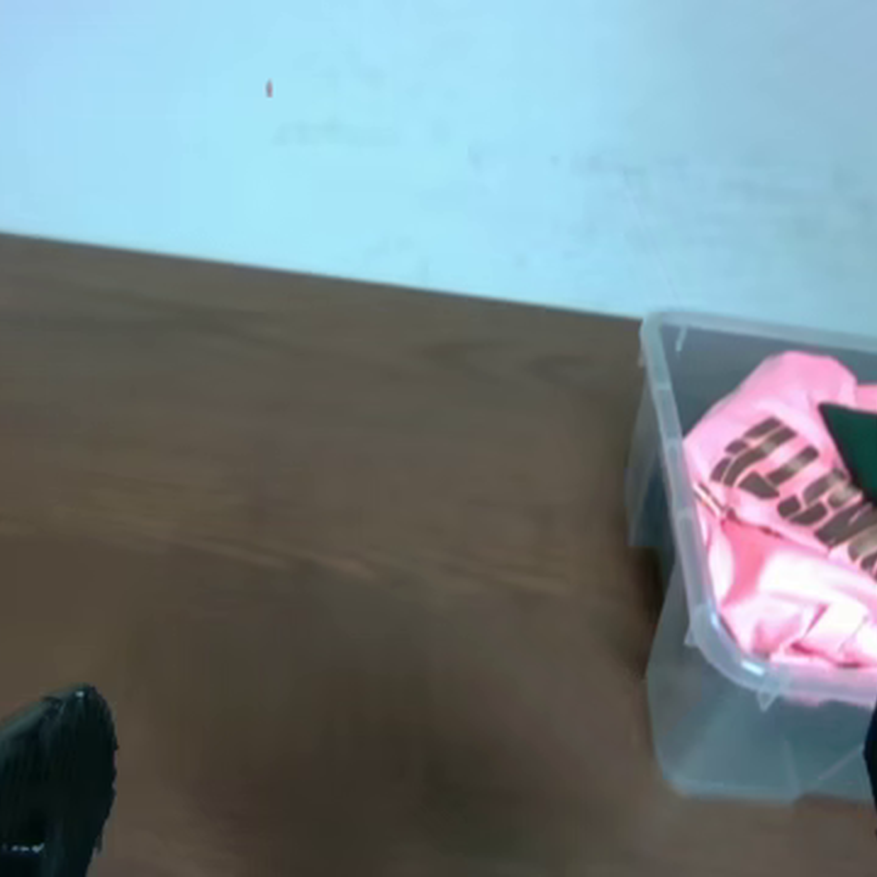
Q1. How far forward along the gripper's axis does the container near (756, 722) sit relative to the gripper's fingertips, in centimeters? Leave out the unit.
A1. 18.6

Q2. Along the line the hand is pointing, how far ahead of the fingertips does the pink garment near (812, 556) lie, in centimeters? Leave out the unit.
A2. 23.1

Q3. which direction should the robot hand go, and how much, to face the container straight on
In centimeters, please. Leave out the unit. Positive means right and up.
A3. (12.5, -19.1)

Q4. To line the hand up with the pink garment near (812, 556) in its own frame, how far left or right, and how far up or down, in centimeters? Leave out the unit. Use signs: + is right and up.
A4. (15.6, -13.5)

